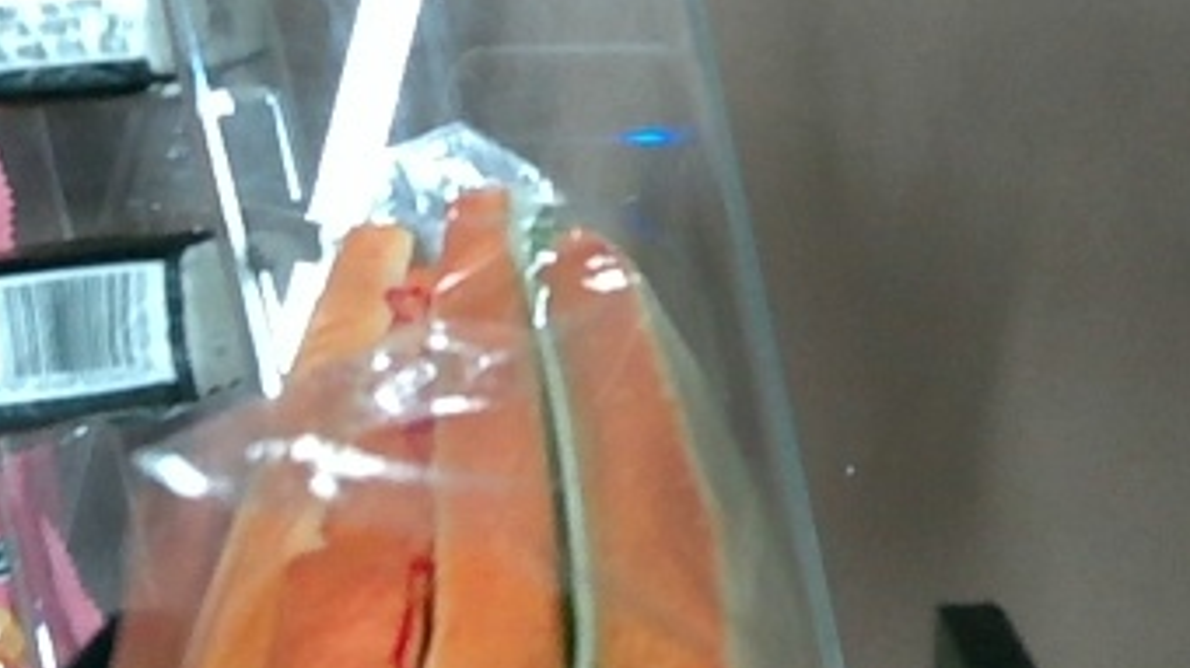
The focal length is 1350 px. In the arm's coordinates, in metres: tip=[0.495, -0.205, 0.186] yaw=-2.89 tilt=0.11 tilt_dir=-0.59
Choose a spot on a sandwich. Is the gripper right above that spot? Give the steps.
Sandwich: pixel (449, 666)
Where the gripper would land: (571, 625)
Offset right in the picture ≈ -0.005 m
Offset up in the picture ≈ 0.012 m (measured parallel to the ground, though from here the point appears below the landing spot)
Picture right, in the arm's axes = (cos(yaw), sin(yaw)) = (cos(-2.89), sin(-2.89)) = (-0.969, -0.249)
Picture up, in the arm's axes = (-sin(yaw), cos(yaw)) = (0.249, -0.969)
Move = offset right · picture right + offset up · picture up = -0.005 · (-0.969, -0.249) + 0.012 · (0.249, -0.969) = (0.008, -0.010) m
Target = tip + move = (0.495, -0.205) + (0.008, -0.010) = (0.503, -0.215) m
Length of the move = √(0.008² + (-0.010)²) = 0.013 m
Lined up (within 0.02 m)? 0.013 < 0.02, so yes
